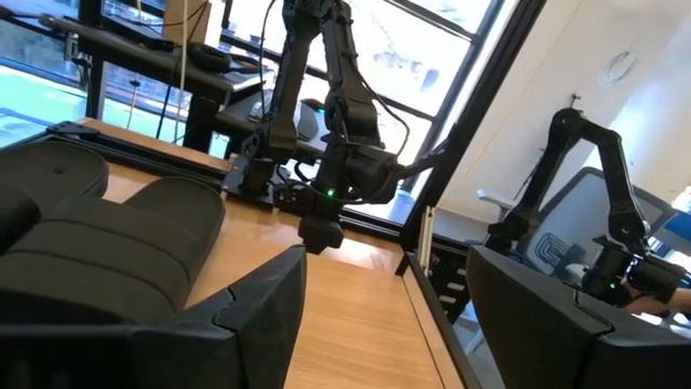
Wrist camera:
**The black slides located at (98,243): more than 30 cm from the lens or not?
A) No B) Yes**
A

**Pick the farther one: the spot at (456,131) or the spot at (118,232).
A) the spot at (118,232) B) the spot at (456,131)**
B

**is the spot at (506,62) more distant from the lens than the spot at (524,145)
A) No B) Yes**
A

